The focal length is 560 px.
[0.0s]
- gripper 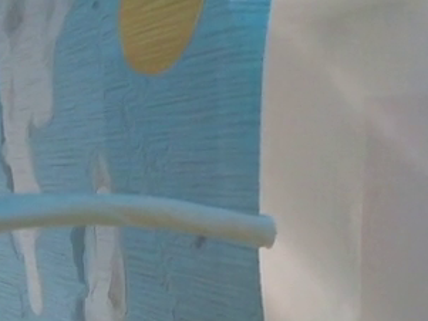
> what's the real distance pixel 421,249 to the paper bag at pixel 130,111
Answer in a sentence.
It comes to 13.8cm.
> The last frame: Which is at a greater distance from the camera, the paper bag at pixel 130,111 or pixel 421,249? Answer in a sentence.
Pixel 421,249 lies farther out.
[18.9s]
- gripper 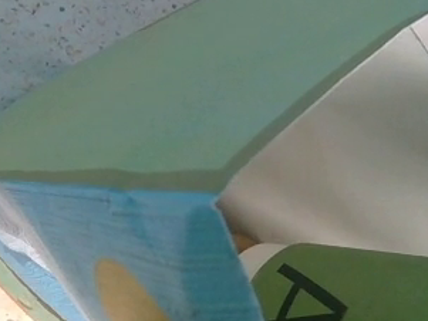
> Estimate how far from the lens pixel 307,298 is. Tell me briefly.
Approximately 14.7cm.
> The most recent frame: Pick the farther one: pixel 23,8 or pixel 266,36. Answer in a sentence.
Pixel 23,8 is more distant.
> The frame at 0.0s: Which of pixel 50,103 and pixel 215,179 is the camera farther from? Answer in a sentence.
Pixel 50,103 sits farther back.
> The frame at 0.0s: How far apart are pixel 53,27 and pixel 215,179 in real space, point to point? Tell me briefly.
About 7.4cm.
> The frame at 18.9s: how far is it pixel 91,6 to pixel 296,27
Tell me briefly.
Roughly 25.7cm.
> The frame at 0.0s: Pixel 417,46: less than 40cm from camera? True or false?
true
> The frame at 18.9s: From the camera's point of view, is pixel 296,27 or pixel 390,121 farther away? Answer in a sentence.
The more distant is pixel 390,121.
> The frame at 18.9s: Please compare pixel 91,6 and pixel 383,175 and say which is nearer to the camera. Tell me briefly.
Pixel 383,175, I think.
